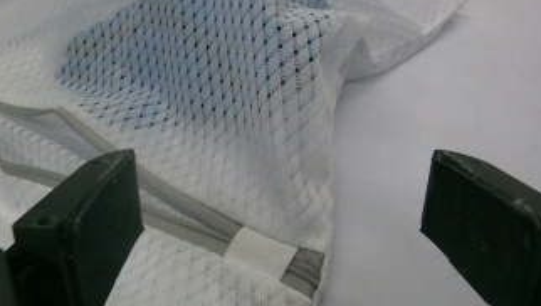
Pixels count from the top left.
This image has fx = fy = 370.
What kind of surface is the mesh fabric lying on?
It is lying on a plain white surface.

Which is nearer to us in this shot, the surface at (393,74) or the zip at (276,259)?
the zip at (276,259)

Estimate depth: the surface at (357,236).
14.9 cm

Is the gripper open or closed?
The gripper is open.

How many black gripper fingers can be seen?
Two black gripper fingers can be seen.

